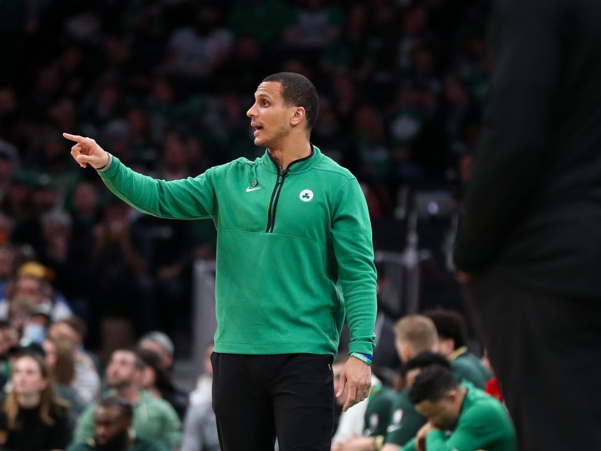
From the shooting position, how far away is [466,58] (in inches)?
1166

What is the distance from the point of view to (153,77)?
98.5 feet

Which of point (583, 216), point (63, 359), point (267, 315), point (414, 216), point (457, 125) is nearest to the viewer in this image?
point (583, 216)

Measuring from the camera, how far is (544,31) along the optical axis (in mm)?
5703

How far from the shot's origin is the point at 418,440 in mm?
12914

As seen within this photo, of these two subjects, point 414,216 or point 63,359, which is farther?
point 414,216

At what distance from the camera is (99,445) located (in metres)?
15.3

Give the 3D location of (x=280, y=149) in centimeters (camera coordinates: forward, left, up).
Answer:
(925, 8, 30)

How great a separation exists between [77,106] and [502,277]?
2404cm

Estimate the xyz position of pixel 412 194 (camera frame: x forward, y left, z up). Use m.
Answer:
(23.52, -1.10, 0.31)

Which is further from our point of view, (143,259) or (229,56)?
(229,56)

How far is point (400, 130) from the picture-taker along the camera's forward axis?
2783cm

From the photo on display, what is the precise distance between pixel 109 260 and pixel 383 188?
10.9 feet

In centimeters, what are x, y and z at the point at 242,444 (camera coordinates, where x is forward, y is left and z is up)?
(883, 22, -81)

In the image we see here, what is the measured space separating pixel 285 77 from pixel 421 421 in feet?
16.9

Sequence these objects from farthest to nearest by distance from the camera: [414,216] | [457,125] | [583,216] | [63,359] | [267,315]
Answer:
[457,125] → [414,216] → [63,359] → [267,315] → [583,216]

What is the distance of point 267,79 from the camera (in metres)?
9.34

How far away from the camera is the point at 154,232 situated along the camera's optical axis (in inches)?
974

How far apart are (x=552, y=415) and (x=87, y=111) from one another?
23.6m

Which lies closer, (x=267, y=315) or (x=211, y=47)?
(x=267, y=315)

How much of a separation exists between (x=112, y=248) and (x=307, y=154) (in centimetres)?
1451

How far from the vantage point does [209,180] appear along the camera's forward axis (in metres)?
9.44

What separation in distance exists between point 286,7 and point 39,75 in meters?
3.37
